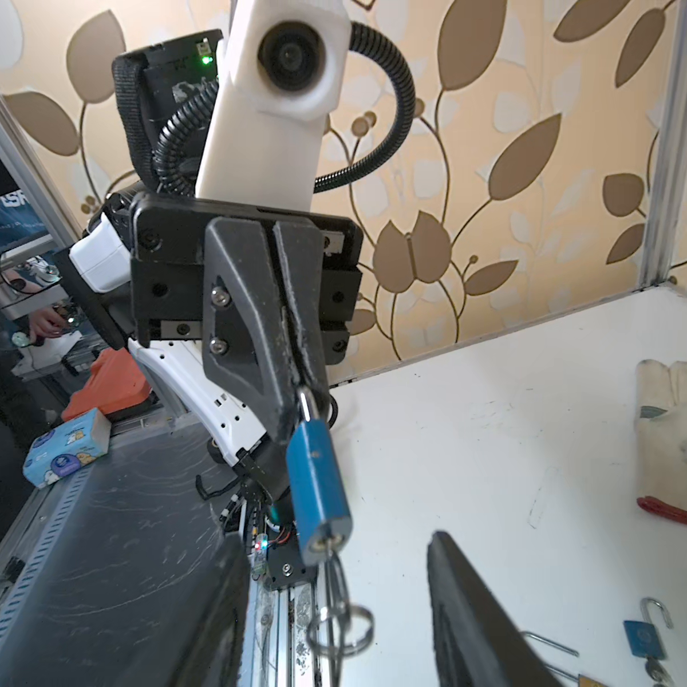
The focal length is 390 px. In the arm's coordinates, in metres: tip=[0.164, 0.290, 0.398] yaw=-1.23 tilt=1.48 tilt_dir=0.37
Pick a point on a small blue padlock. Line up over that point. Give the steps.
Small blue padlock: pixel (643, 635)
Going straight down, the gripper lands at: (334, 553)
Gap right in the picture ≈ 0.199 m
Gap up in the picture ≈ 0.108 m (as if seen from straight overhead; perspective puts the point's pixel below the landing spot)
Picture right, in the arm's axes = (cos(yaw), sin(yaw)) = (cos(-1.23), sin(-1.23)) = (0.334, -0.942)
Picture up, in the arm's axes = (-sin(yaw), cos(yaw)) = (0.942, 0.334)
Move = gap right × picture right + gap up × picture up = 0.199 × (0.334, -0.942) + 0.108 × (0.942, 0.334) = (0.168, -0.151) m
Target = tip + move = (0.164, 0.290) + (0.168, -0.151) = (0.332, 0.139) m
Length of the move = √(0.168² + (-0.151)²) = 0.226 m
Lined up before the move (within 0.02 m)? 0.226 ≥ 0.02, so no
